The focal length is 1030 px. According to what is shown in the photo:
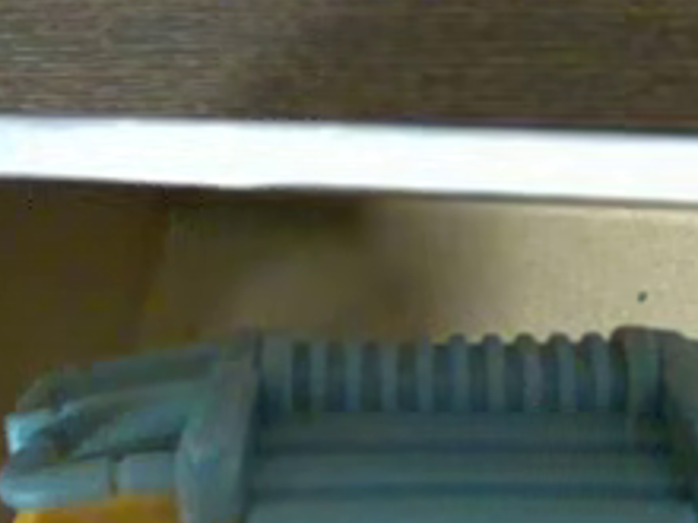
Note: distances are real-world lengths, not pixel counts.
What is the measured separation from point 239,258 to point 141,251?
0.050ft

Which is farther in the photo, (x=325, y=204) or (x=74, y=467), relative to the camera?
(x=325, y=204)

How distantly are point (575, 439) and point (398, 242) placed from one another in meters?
0.078

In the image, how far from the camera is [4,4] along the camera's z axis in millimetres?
160

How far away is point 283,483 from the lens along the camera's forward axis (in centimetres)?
6.7

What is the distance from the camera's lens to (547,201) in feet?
0.468

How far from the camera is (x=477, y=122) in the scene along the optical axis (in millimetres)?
147

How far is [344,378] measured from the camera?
0.246 feet

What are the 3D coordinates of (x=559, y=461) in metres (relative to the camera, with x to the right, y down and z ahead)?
(0.015, 0.014, 0.069)

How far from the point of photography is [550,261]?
14.3cm

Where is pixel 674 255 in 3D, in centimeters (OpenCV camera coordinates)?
(4.5, -0.1, 14.0)

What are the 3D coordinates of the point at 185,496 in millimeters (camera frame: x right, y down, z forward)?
(-10, 15, 65)

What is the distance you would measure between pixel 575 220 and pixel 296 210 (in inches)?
1.55

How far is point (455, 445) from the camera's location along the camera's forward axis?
0.231 ft

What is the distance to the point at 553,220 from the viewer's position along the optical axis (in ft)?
0.468

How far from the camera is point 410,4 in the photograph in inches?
5.82

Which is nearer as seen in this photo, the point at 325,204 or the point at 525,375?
the point at 525,375

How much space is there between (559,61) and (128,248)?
6.8 centimetres
